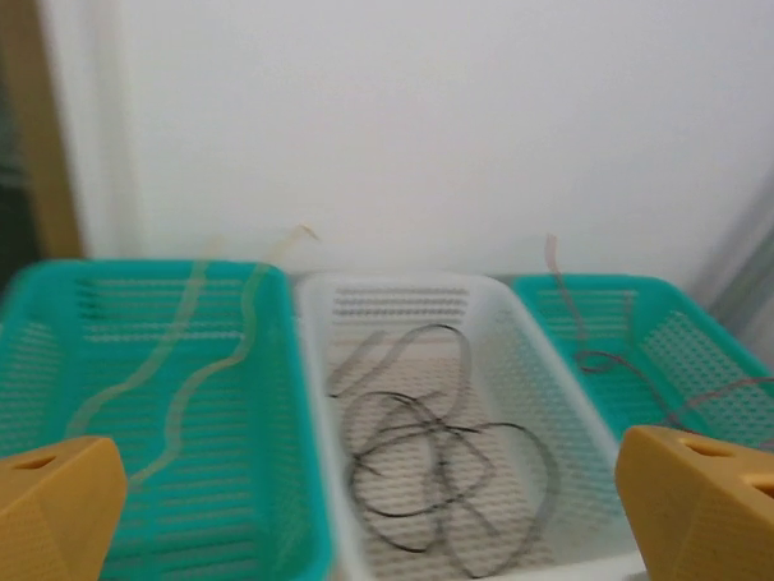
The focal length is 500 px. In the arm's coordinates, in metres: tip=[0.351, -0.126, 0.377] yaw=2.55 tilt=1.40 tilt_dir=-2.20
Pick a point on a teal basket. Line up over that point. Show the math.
Teal basket: at (235, 510)
Spot straight below the gripper: below the image
Offset right in the image ≈ -0.044 m
Offset up in the image ≈ 0.170 m
Image right, in the arm's axes = (cos(yaw), sin(yaw)) = (cos(2.55), sin(2.55)) = (-0.830, 0.558)
Image up, in the arm's axes = (-sin(yaw), cos(yaw)) = (-0.558, -0.830)
Move = offset right × image right + offset up × image up = -0.044 × (-0.830, 0.558) + 0.170 × (-0.558, -0.830) = (-0.058, -0.166) m
Goal = tip + move = (0.351, -0.126) + (-0.058, -0.166) = (0.293, -0.292) m
Distance to move = √((-0.058)² + (-0.166)²) = 0.176 m
Lined up to begin with (within 0.02 m)? 0.176 ≥ 0.02, so no
